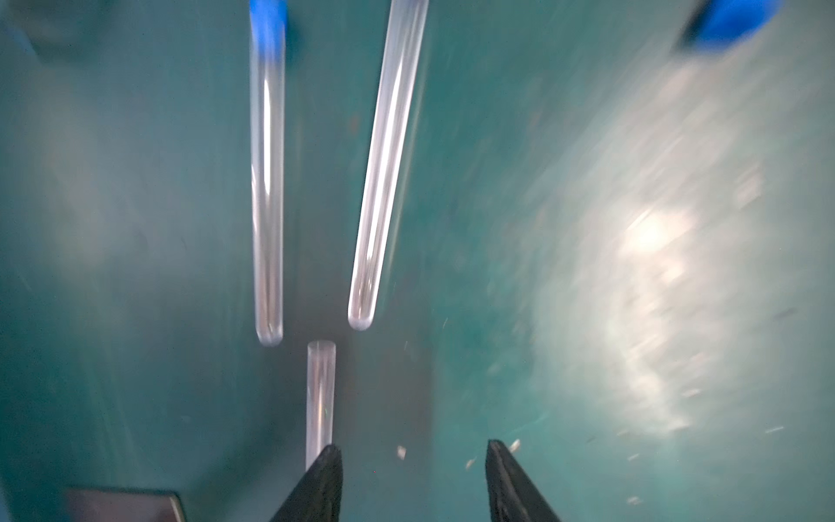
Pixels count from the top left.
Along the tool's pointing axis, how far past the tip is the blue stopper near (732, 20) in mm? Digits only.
63
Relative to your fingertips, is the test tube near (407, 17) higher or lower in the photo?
Higher.
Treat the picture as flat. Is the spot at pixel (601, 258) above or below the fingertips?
Above.
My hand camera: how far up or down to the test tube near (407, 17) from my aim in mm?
127 up
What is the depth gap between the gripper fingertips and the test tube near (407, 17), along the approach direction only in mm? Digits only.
98
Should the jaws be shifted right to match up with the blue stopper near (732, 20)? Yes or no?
Yes.
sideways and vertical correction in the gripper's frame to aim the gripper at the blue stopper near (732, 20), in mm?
107 right / 118 up
